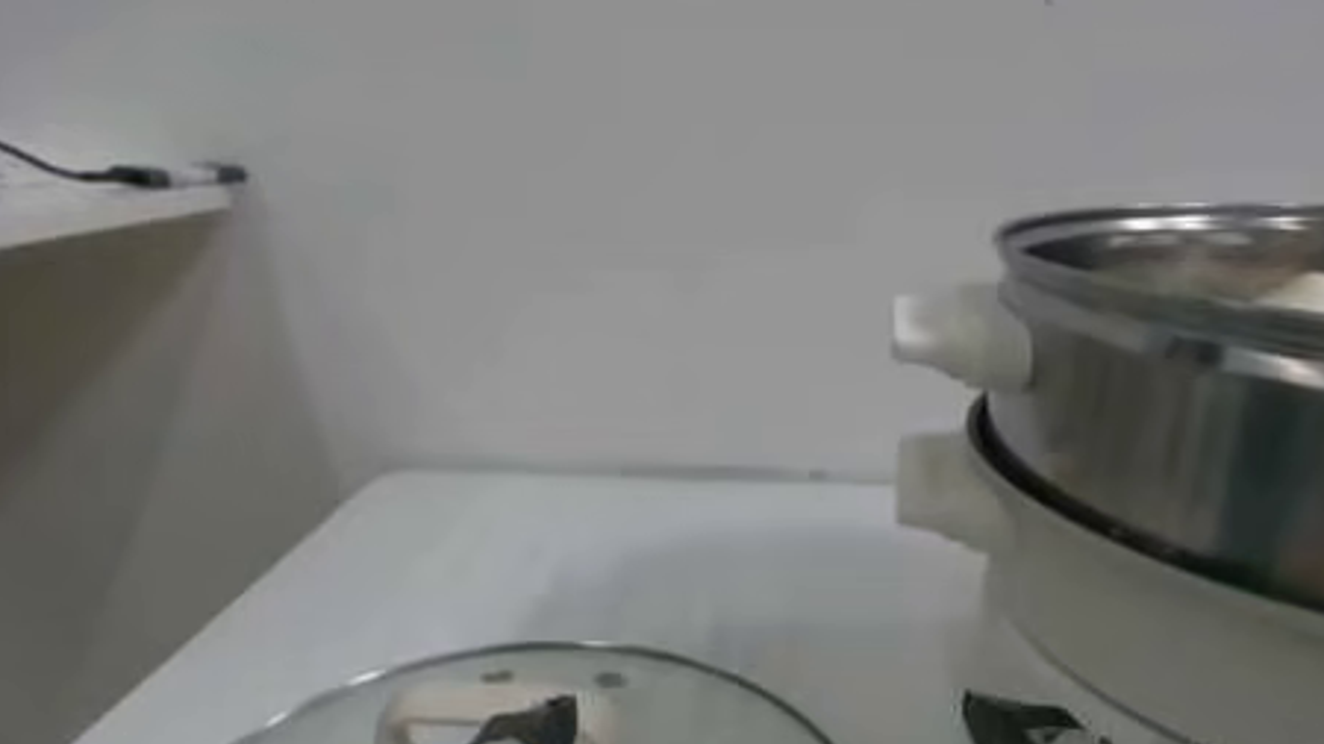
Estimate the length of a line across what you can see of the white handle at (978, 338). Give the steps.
Physical span ≈ 4.3 cm
Opposite edges: (892, 338), (1028, 338)
Span in the image = 1028 − 892 = 136 px
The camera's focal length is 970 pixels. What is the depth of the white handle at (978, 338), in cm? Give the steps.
Depth = focal length × physical span ÷ span in the image = 970 × 4.3 ÷ 136 = 30.7 cm
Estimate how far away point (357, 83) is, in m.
0.652
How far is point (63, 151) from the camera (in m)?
0.689
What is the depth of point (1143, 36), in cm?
59.4
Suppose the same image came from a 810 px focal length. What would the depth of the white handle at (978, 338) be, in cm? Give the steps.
Depth = focal length × physical span ÷ span in the image = 810 × 4.3 ÷ 136 = 25.6 cm
